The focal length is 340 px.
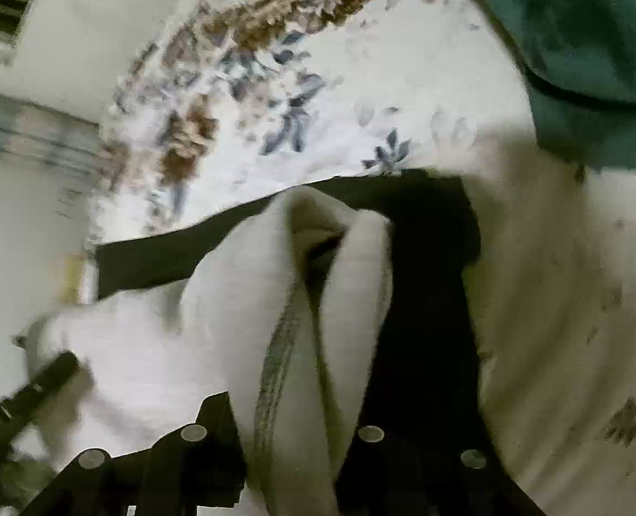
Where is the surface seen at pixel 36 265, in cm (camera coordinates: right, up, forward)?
(-144.8, -1.1, 130.5)

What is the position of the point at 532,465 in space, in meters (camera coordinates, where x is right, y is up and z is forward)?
(0.109, -0.097, 0.116)

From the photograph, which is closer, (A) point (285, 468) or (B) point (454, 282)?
(A) point (285, 468)

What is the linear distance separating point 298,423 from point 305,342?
2.1 cm

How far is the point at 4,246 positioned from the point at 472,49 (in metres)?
1.949

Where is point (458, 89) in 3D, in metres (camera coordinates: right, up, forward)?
(0.088, 0.104, 0.177)

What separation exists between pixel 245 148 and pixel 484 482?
0.290 m

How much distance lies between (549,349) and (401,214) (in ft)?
0.325

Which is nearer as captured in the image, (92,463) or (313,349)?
(92,463)

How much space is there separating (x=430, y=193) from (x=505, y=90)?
0.086 m

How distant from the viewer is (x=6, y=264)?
116.0cm

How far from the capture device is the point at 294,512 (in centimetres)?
6.0

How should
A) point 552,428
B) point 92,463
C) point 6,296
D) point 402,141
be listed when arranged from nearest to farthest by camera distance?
point 92,463, point 552,428, point 402,141, point 6,296

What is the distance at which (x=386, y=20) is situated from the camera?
211mm

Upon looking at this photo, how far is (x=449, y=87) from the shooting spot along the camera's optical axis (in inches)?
7.10

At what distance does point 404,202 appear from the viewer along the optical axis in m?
0.163

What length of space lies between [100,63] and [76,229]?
95.9 cm

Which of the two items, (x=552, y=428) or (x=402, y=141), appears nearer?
(x=552, y=428)

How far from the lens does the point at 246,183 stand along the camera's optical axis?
0.275 m

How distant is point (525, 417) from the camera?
127 millimetres

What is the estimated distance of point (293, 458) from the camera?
0.067m

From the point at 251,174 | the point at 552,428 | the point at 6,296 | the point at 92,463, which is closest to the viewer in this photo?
the point at 92,463

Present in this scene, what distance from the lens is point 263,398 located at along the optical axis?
75 millimetres
